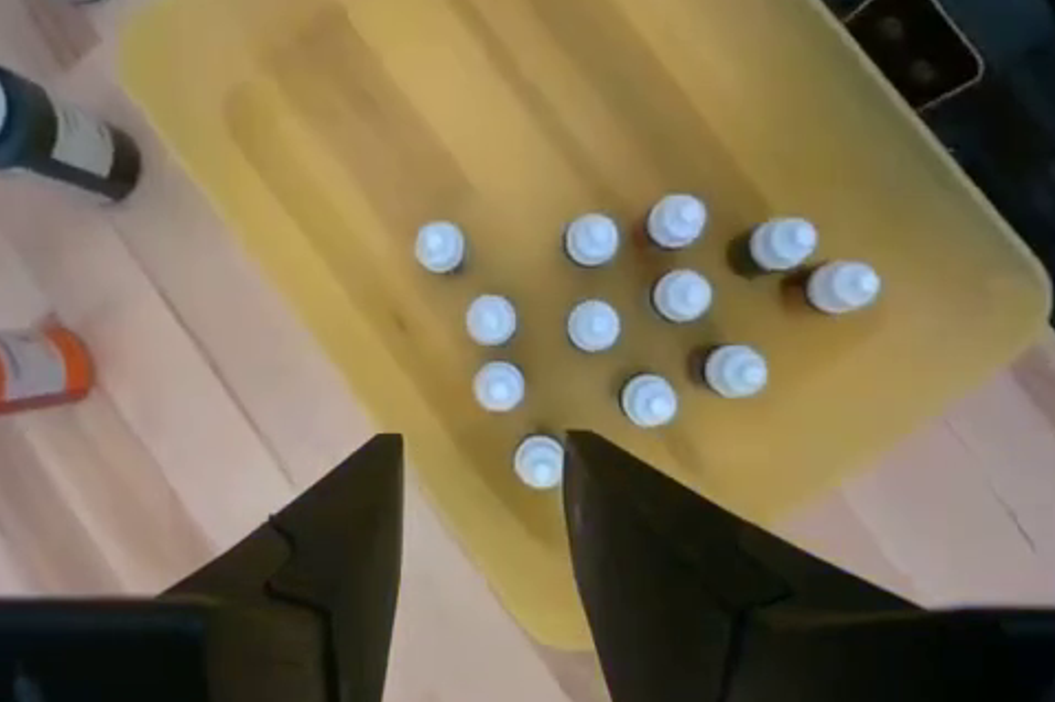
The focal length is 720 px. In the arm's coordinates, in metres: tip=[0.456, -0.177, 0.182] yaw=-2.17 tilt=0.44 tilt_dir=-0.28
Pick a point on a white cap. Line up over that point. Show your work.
White cap: at (679, 295)
Going straight down, the gripper lands at: (517, 420)
Error right in the image ≈ 0.056 m
Error up in the image ≈ 0.043 m
Image right, in the arm's axes = (cos(yaw), sin(yaw)) = (cos(-2.17), sin(-2.17)) = (-0.564, -0.826)
Image up, in the arm's axes = (-sin(yaw), cos(yaw)) = (0.826, -0.564)
Move = error right × image right + error up × image up = 0.056 × (-0.564, -0.826) + 0.043 × (0.826, -0.564) = (0.004, -0.071) m
New position = tip + move = (0.456, -0.177) + (0.004, -0.071) = (0.460, -0.248) m
Length of the move = √(0.004² + (-0.071)²) = 0.071 m
Lined up to begin with (within 0.02 m)? 0.071 ≥ 0.02, so no
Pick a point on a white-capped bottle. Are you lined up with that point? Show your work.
White-capped bottle: at (675, 225)
Going straight down, the gripper lands at: (517, 420)
Error right in the image ≈ 0.054 m
Error up in the image ≈ 0.066 m
Image right, in the arm's axes = (cos(yaw), sin(yaw)) = (cos(-2.17), sin(-2.17)) = (-0.564, -0.826)
Image up, in the arm's axes = (-sin(yaw), cos(yaw)) = (0.826, -0.564)
Move = error right × image right + error up × image up = 0.054 × (-0.564, -0.826) + 0.066 × (0.826, -0.564) = (0.024, -0.082) m
New position = tip + move = (0.456, -0.177) + (0.024, -0.082) = (0.480, -0.259) m
Length of the move = √(0.024² + (-0.082)²) = 0.085 m
Lined up (within 0.02 m)? 0.085 ≥ 0.02, so no
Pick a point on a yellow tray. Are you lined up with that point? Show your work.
Yellow tray: at (498, 84)
Going straight down, the gripper lands at: (517, 420)
Error right in the image ≈ -0.005 m
Error up in the image ≈ 0.133 m
Image right, in the arm's axes = (cos(yaw), sin(yaw)) = (cos(-2.17), sin(-2.17)) = (-0.564, -0.826)
Image up, in the arm's axes = (-sin(yaw), cos(yaw)) = (0.826, -0.564)
Move = error right × image right + error up × image up = -0.005 × (-0.564, -0.826) + 0.133 × (0.826, -0.564) = (0.113, -0.071) m
New position = tip + move = (0.456, -0.177) + (0.113, -0.071) = (0.569, -0.248) m
Length of the move = √(0.113² + (-0.071)²) = 0.133 m
Lined up (within 0.02 m)? 0.133 ≥ 0.02, so no
